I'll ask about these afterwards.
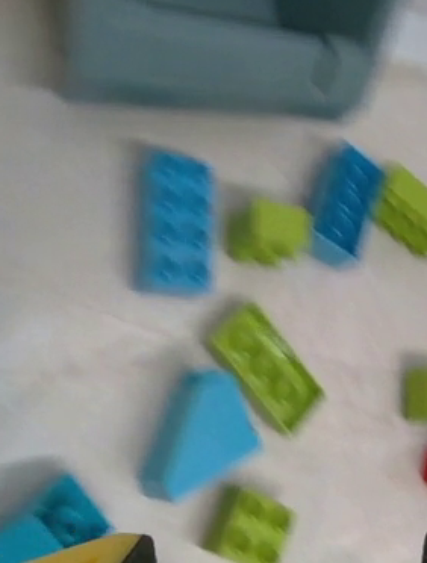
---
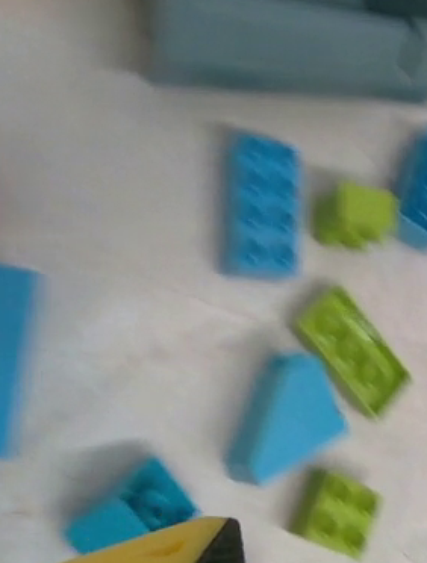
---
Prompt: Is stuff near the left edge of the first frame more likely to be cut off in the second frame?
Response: No

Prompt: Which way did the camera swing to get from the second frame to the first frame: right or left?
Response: Right

